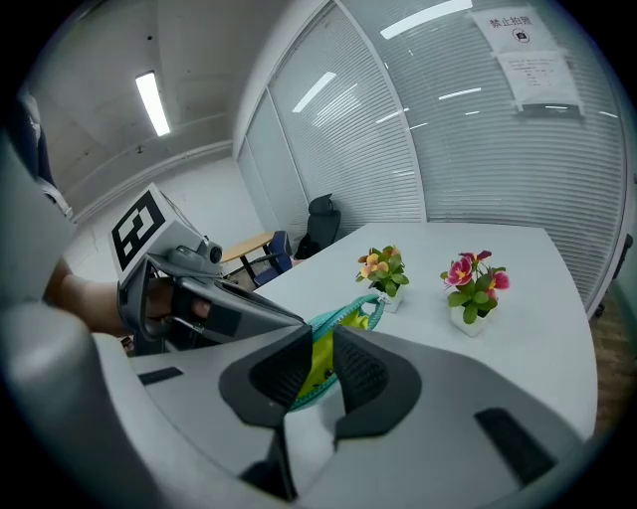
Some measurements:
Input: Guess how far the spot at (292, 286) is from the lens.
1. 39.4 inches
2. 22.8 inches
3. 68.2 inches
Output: 2. 22.8 inches
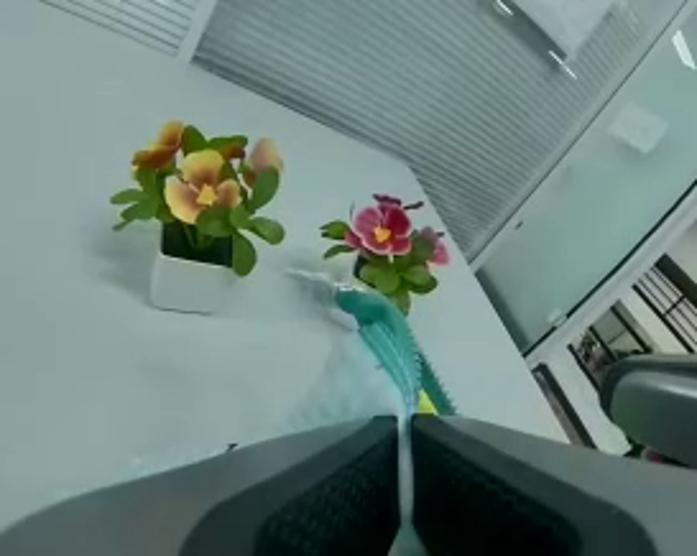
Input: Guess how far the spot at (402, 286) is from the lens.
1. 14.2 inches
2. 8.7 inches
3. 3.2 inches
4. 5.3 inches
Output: 1. 14.2 inches
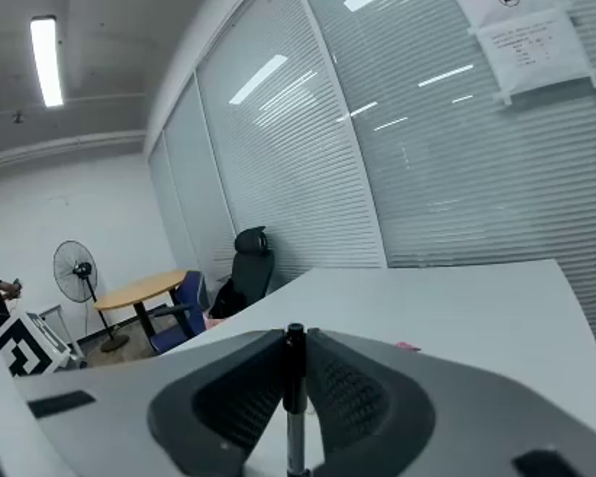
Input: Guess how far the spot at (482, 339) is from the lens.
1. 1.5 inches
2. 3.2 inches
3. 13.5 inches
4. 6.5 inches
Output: 3. 13.5 inches
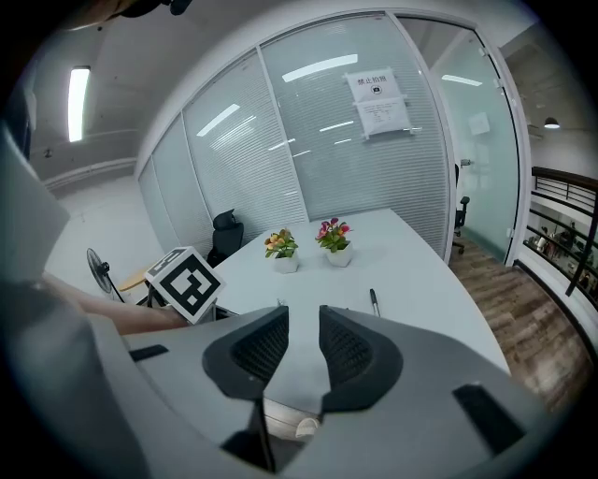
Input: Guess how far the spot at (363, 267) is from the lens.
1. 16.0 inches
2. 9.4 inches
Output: 1. 16.0 inches
